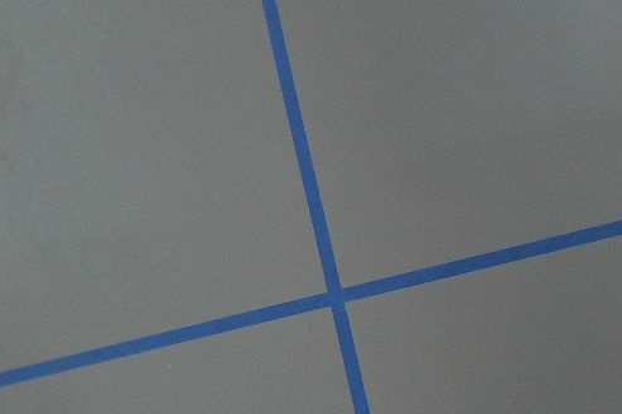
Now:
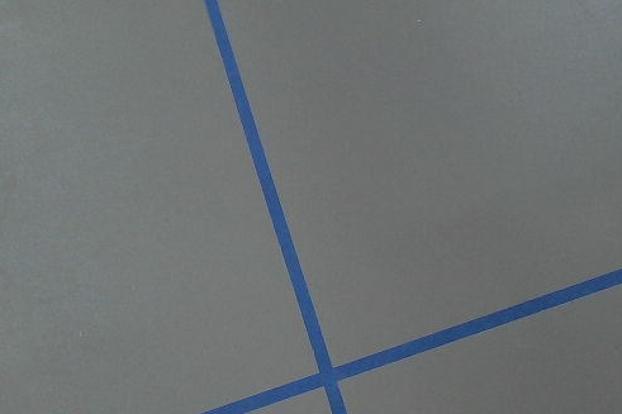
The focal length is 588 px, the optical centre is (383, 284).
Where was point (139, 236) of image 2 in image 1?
[150, 133]
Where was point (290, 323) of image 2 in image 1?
[301, 239]
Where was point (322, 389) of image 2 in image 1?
[329, 309]
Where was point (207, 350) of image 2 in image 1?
[213, 258]
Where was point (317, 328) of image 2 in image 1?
[329, 246]
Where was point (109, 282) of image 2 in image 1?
[115, 179]
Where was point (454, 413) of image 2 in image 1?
[461, 345]
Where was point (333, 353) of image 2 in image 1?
[343, 274]
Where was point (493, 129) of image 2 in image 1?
[532, 54]
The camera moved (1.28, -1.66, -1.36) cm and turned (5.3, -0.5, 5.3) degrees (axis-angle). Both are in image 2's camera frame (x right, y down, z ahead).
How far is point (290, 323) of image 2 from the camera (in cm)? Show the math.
Same point in image 1: (301, 239)
Lens distortion: small
With the camera's turn undone = (301, 239) rotated by (-5.3, 0.5, -5.3) degrees = (305, 301)
Parallax in y = 301 - 323 = -22 px
Pixels from centre = 301 - 284 = 17 px
Depth = (focal length * move down - pixels from centre * move ahead) / parallax = (588 * (-1.66) - 17 * (-1.36)) / (-22) = (-976.08 - (-23.12)) / (-22) = -952.96 / (-22) = 43.3 cm
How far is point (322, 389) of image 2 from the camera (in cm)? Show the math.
Same point in image 1: (329, 309)
Lens distortion: small
With the camera's turn undone = (329, 309) rotated by (-5.3, 0.5, -5.3) degrees = (339, 368)
Parallax in y = 368 - 389 = -21 px
Pixels from centre = 368 - 284 = 84 px
Depth = (focal length * move down - pixels from centre * move ahead) / parallax = (588 * (-1.66) - 84 * (-1.36)) / (-21) = (-976.08 - (-114.24)) / (-21) = -861.84 / (-21) = 41.0 cm
